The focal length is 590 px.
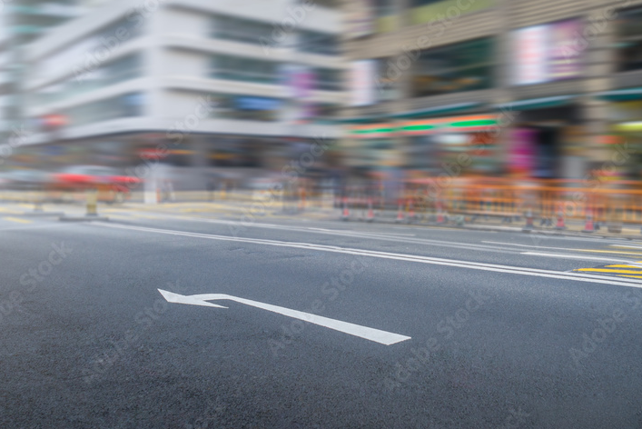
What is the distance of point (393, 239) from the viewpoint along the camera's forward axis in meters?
12.5

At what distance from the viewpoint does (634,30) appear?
59.6 feet

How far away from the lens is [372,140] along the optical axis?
28366 mm

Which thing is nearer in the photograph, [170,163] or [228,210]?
[228,210]

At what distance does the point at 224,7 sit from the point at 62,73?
20067 millimetres

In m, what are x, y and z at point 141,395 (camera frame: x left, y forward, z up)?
(1.10, 3.80, -1.12)

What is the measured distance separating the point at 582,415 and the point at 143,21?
146ft

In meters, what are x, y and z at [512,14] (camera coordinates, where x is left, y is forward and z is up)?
(-7.38, 21.83, 7.71)

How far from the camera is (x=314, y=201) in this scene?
875 inches

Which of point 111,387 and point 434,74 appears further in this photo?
point 434,74

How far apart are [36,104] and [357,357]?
198 feet

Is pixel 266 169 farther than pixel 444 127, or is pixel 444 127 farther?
pixel 266 169

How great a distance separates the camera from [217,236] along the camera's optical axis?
13032 mm

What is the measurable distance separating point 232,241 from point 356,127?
18.1 metres

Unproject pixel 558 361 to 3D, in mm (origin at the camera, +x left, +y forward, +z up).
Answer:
(-1717, 4187, -1057)

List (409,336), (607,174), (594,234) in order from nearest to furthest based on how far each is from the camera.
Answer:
1. (409,336)
2. (594,234)
3. (607,174)

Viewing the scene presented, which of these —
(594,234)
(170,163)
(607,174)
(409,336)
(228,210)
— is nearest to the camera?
(409,336)

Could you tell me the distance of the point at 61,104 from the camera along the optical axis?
56259mm

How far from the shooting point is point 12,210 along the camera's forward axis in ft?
78.9

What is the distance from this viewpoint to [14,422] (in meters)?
3.46

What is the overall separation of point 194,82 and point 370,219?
29053 millimetres

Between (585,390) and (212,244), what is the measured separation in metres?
8.83

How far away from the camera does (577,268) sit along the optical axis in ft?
26.8
